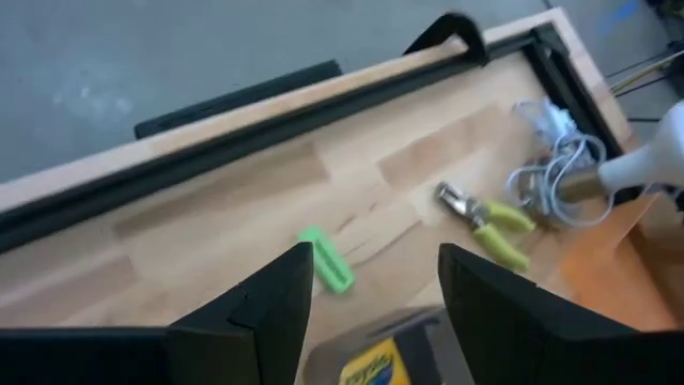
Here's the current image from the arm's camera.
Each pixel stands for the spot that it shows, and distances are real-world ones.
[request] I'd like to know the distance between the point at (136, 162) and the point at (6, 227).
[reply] Straight line: 7.9 centimeters.
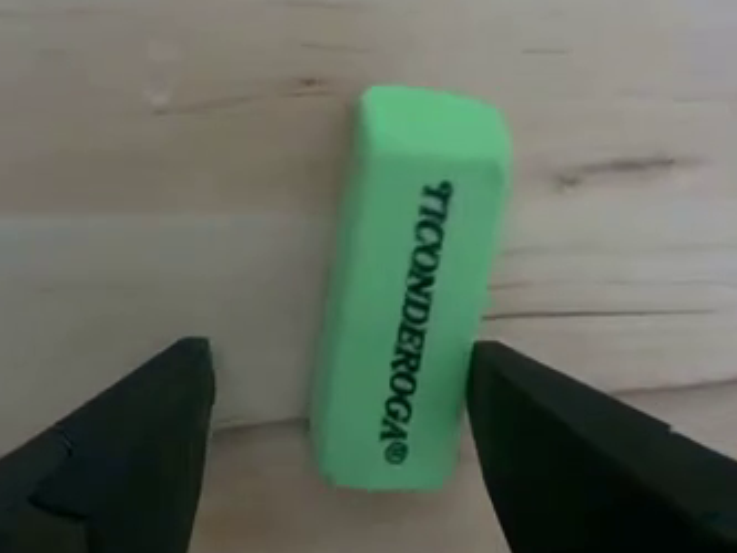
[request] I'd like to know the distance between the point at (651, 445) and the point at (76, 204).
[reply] Straight line: 7.4 centimeters.
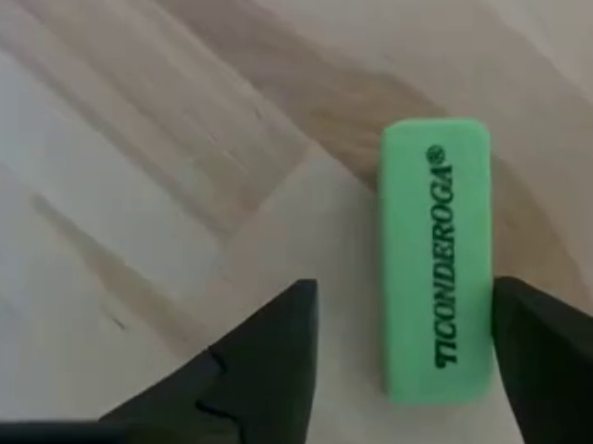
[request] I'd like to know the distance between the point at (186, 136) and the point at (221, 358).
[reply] Straight line: 5.2 centimeters.
